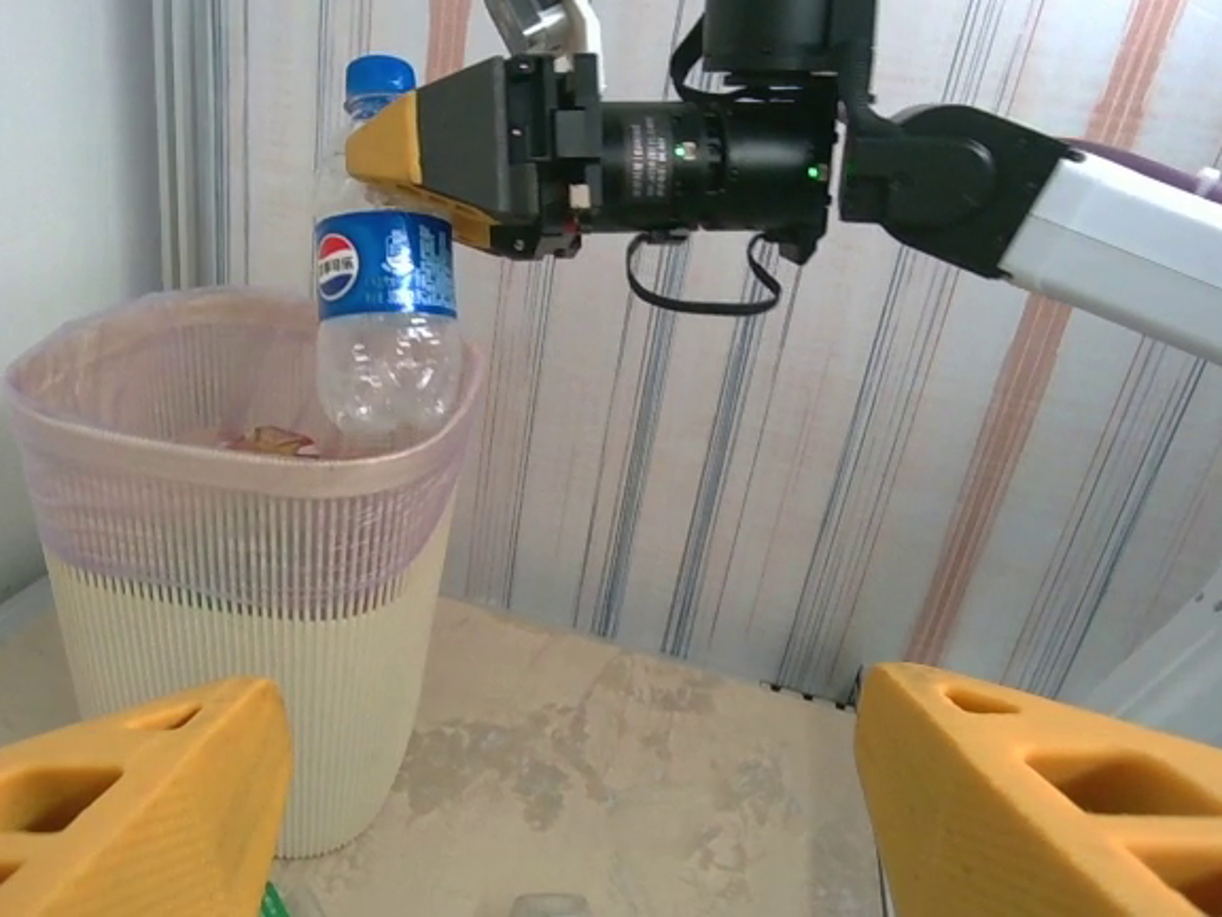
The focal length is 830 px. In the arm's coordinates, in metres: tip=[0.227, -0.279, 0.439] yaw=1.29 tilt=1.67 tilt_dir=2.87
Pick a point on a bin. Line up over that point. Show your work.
Bin: pixel (206, 561)
Spot straight below the gripper: below the image
Error right in the image: about -0.161 m
Error up in the image: about 0.284 m
Image right, in the arm's axes = (cos(yaw), sin(yaw)) = (cos(1.29), sin(1.29)) = (0.277, 0.961)
Image up, in the arm's axes = (-sin(yaw), cos(yaw)) = (-0.961, 0.277)
Move = error right * image right + error up * image up = -0.161 * (0.277, 0.961) + 0.284 * (-0.961, 0.277) = (-0.318, -0.076) m
New position = tip + move = (0.227, -0.279) + (-0.318, -0.076) = (-0.091, -0.355) m
Length of the move = sqrt((-0.318)^2 + (-0.076)^2) = 0.327 m
Already lined up (within 0.02 m)? 0.327 >= 0.02, so no
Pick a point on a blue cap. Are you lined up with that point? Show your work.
Blue cap: pixel (376, 73)
Spot straight below the gripper: below the image
Error right in the image: about -0.089 m
Error up in the image: about 0.307 m
Image right, in the arm's axes = (cos(yaw), sin(yaw)) = (cos(1.29), sin(1.29)) = (0.277, 0.961)
Image up, in the arm's axes = (-sin(yaw), cos(yaw)) = (-0.961, 0.277)
Move = error right * image right + error up * image up = -0.089 * (0.277, 0.961) + 0.307 * (-0.961, 0.277) = (-0.320, 0.000) m
New position = tip + move = (0.227, -0.279) + (-0.320, 0.000) = (-0.093, -0.279) m
Length of the move = sqrt((-0.320)^2 + 0.000^2) = 0.320 m
Lined up (within 0.02 m)? 0.320 >= 0.02, so no
